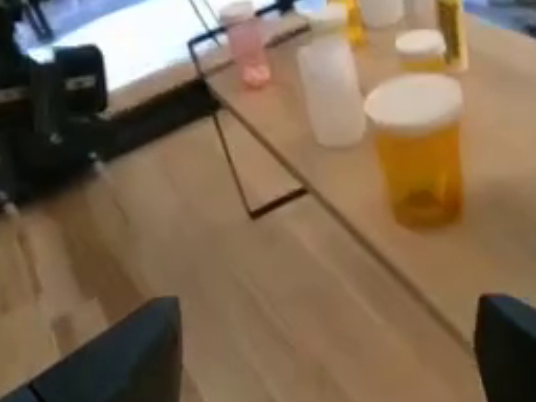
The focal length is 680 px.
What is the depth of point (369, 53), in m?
0.51
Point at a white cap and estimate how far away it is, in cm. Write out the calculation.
Position in the image: (413, 103)
Edge pixels: (365, 104), (461, 104)
Size in pixels = 461 − 365 = 96 px
Real size ≈ 4.4 cm
Depth = focal length × real size / size in pixels = 680 × 4.4 / 96 = 31.2 cm
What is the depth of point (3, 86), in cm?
54.9
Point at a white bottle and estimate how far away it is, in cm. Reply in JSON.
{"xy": [329, 78], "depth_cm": 39.3}
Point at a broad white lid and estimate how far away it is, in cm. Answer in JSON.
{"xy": [421, 40], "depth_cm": 36.8}
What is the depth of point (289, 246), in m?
0.59
